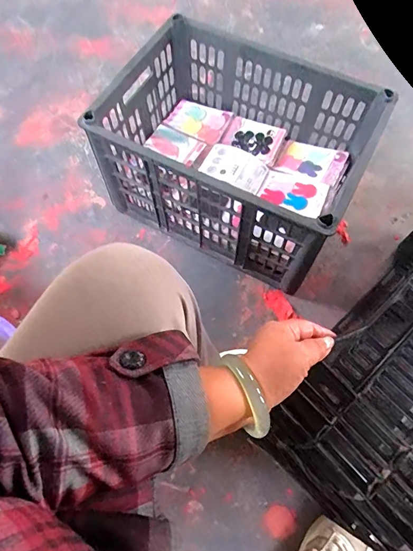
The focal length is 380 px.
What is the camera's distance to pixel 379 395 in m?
0.364

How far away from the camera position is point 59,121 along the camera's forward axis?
3.295 feet

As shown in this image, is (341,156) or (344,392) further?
(341,156)

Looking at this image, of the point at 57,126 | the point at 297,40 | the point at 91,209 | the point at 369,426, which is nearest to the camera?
the point at 369,426

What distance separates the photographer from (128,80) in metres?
0.695

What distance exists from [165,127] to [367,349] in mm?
691

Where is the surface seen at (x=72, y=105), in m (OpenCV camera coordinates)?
(-0.358, -0.452, 1.002)

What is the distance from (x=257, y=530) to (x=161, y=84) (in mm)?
883

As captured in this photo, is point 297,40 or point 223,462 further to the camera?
point 297,40

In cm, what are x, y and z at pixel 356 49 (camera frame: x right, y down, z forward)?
(45.0, -67.6, 112.6)

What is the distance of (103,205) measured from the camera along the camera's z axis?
0.919 m

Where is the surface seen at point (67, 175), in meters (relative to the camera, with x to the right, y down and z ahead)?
(-0.348, -0.250, 0.943)

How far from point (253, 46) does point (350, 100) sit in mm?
213

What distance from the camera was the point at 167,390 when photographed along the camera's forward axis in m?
0.288

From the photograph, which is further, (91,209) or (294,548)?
(91,209)

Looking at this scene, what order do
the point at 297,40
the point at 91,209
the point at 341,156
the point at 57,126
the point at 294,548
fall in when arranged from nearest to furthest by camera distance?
1. the point at 294,548
2. the point at 341,156
3. the point at 91,209
4. the point at 57,126
5. the point at 297,40

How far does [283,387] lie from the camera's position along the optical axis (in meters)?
0.319

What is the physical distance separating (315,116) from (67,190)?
596 millimetres

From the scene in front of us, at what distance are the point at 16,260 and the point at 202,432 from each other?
72.9 cm

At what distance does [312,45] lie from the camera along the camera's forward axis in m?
1.123

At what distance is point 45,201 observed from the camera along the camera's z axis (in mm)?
901

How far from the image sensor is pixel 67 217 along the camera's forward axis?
0.896 metres

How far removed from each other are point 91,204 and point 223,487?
67.8cm
